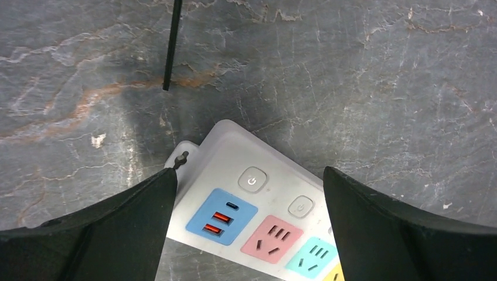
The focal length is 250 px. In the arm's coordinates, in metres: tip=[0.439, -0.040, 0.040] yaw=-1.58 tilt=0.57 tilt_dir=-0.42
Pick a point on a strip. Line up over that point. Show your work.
Strip: pixel (234, 152)
Spot straight below the gripper: (249, 172)
Gap right in the image ≈ -0.008 m
Gap up in the image ≈ 0.015 m
Image right, in the arm's axes = (cos(yaw), sin(yaw)) = (cos(-1.58), sin(-1.58)) = (-0.009, -1.000)
Image up, in the arm's axes = (-sin(yaw), cos(yaw)) = (1.000, -0.009)
Move = gap right * image right + gap up * image up = -0.008 * (-0.009, -1.000) + 0.015 * (1.000, -0.009) = (0.015, 0.008) m
New position = tip + move = (0.439, -0.040) + (0.015, 0.008) = (0.454, -0.032) m
Length of the move = sqrt(0.015^2 + 0.008^2) = 0.017 m
Already lined up (within 0.02 m)? 0.017 < 0.02, so yes
